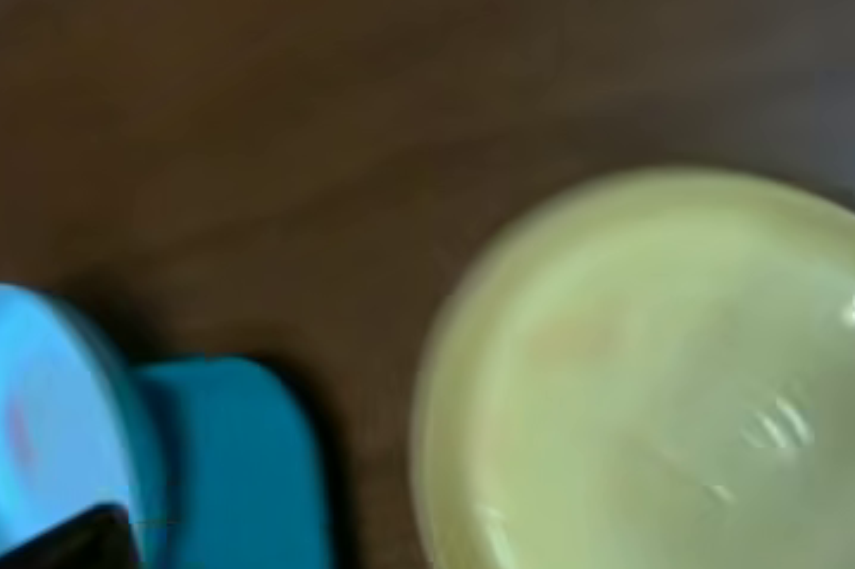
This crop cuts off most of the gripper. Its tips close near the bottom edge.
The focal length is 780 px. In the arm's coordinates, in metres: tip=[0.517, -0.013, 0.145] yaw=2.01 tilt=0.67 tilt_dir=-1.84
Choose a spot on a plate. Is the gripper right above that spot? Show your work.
Plate: pixel (737, 432)
Going straight down, the gripper lands at: (764, 387)
Gap right in the picture ≈ -0.007 m
Gap up in the picture ≈ -0.013 m
Picture right, in the arm's axes = (cos(yaw), sin(yaw)) = (cos(2.01), sin(2.01)) = (-0.425, 0.905)
Picture up, in the arm's axes = (-sin(yaw), cos(yaw)) = (-0.905, -0.425)
Move = gap right * picture right + gap up * picture up = -0.007 * (-0.425, 0.905) + (-0.013) * (-0.905, -0.425) = (0.015, -0.001) m
Goal = tip + move = (0.517, -0.013) + (0.015, -0.001) = (0.532, -0.014) m
Length of the move = sqrt(0.015^2 + (-0.001)^2) = 0.015 m
Lined up (within 0.02 m)? 0.015 < 0.02, so yes
